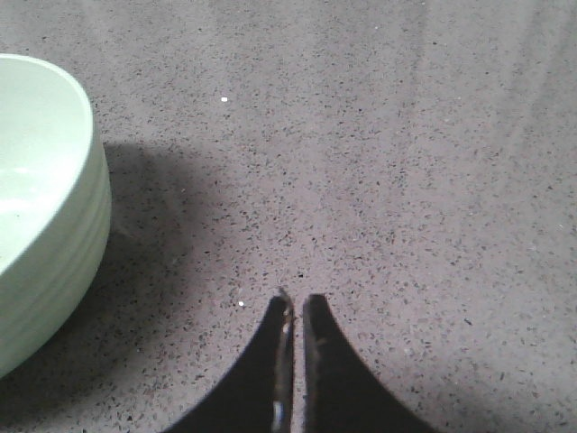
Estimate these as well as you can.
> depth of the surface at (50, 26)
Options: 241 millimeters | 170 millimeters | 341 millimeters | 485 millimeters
485 millimeters
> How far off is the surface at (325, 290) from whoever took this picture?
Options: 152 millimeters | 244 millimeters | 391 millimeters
244 millimeters
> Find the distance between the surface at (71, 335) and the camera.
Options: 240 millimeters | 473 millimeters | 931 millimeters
240 millimeters
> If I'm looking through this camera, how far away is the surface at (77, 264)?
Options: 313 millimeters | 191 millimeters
191 millimeters
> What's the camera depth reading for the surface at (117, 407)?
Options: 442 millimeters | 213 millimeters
213 millimeters
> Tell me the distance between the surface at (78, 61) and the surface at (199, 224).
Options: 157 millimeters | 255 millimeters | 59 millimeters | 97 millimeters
255 millimeters
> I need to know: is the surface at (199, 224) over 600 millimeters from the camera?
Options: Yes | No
No
